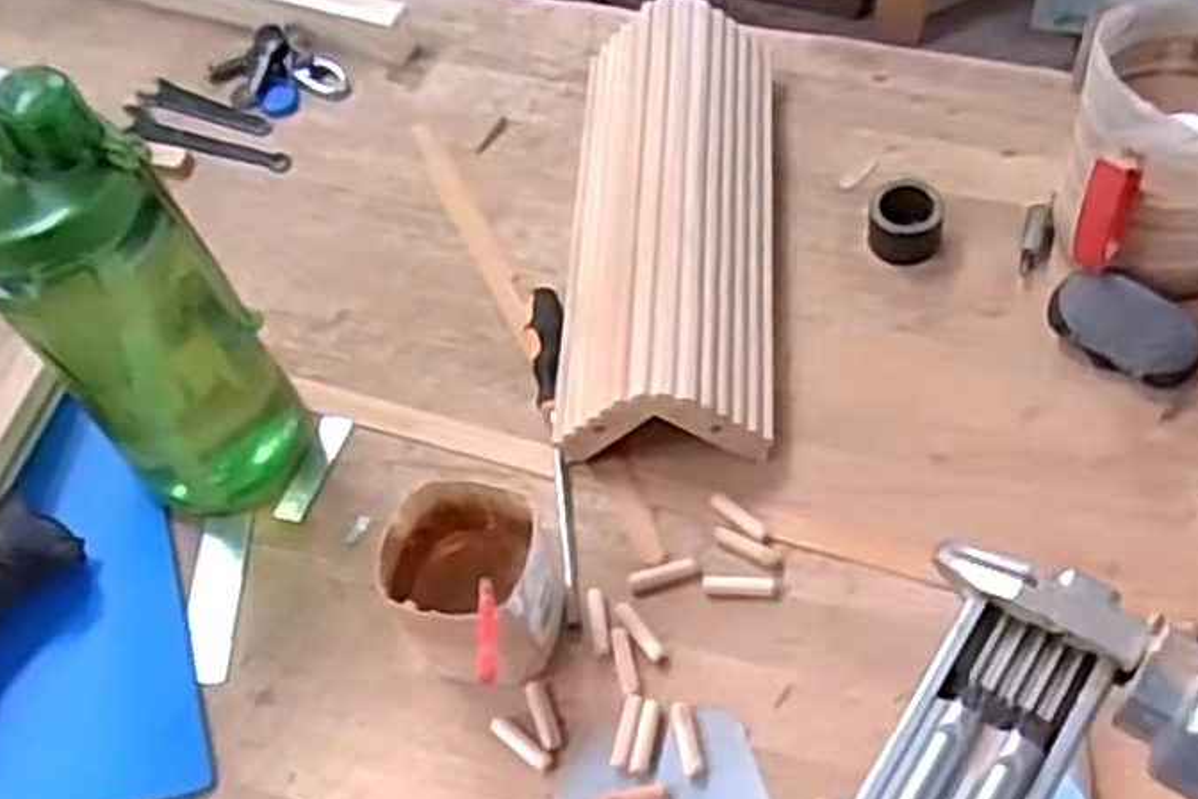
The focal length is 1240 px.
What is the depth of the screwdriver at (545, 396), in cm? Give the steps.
Opposite edges: (547, 287), (569, 626)
Physical span across the view: about 20.4 cm
Span in the image = sqrt((569 - 547)^2 + (626 - 287)^2) = 340 px
Depth = focal length * physical span / span in the image = 1240 * 20.4 / 340 = 74.4 cm
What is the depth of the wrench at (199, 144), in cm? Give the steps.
Opposite edges: (128, 113), (291, 167)
Physical span across the view: about 12.7 cm
Span in the image = sqrt((291 - 128)^2 + (167 - 113)^2) = 172 px
Depth = focal length * physical span / span in the image = 1240 * 12.7 / 172 = 91.6 cm
